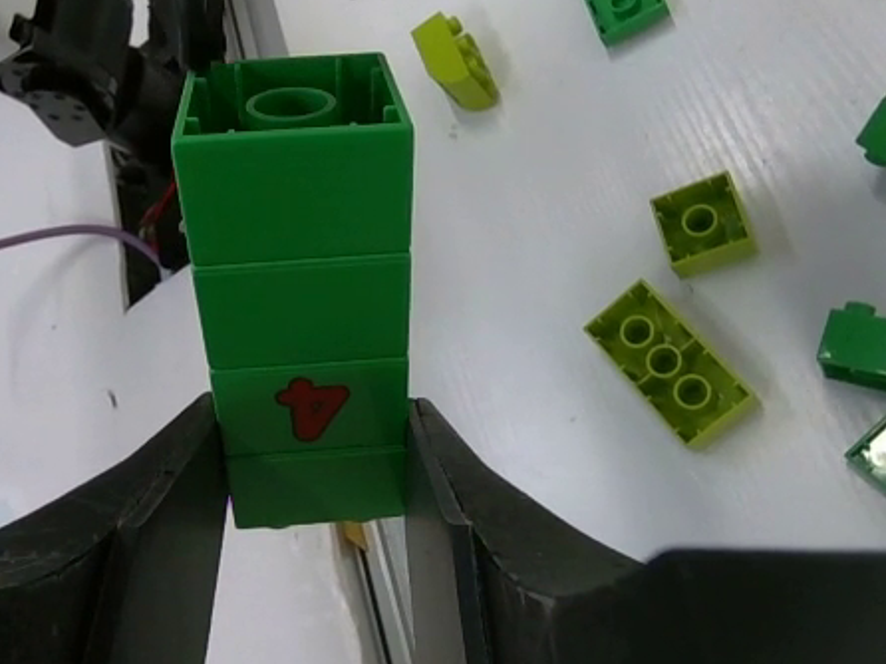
Tell me the distance from the viewpoint to the square green brick near x=326, y=309.
Answer: 4.6 inches.
What is the length of the square green brick near x=326, y=309 at its widest or tallest, whichever is longer?
Answer: 1.2 inches.
